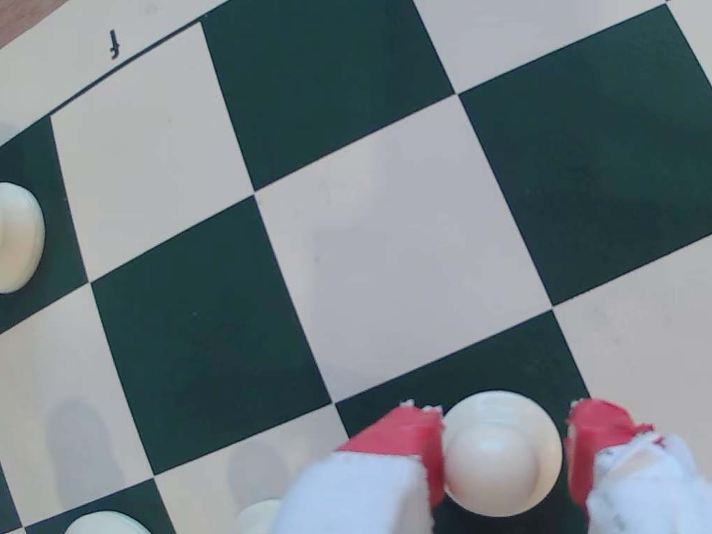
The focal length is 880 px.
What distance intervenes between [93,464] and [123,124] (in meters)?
0.063

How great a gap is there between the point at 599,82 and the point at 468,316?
42 mm

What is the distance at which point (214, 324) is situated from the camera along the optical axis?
5.63 inches

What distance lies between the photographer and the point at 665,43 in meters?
0.126

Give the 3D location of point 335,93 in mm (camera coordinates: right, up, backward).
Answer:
(-4, 29, -141)

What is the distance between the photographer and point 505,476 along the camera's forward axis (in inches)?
4.34

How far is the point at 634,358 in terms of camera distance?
0.122 metres

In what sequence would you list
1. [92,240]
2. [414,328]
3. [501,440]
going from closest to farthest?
[501,440] < [414,328] < [92,240]

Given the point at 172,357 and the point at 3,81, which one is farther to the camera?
the point at 3,81

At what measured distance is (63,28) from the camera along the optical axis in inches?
6.39

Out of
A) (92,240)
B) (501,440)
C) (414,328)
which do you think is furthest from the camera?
(92,240)

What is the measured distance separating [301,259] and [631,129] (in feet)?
0.183

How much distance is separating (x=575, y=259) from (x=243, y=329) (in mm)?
55

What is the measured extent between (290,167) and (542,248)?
0.142 ft

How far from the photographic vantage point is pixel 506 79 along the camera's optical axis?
5.23 inches

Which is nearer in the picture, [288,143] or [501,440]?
[501,440]

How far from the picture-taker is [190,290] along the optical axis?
14.5cm

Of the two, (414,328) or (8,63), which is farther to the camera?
(8,63)

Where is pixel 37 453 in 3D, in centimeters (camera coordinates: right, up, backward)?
(-6.4, -3.6, -15.2)

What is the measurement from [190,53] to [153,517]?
0.273 ft

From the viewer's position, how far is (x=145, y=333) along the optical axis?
147 millimetres

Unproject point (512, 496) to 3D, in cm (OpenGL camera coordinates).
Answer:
(2.0, -3.1, -11.1)

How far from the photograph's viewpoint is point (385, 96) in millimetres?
139
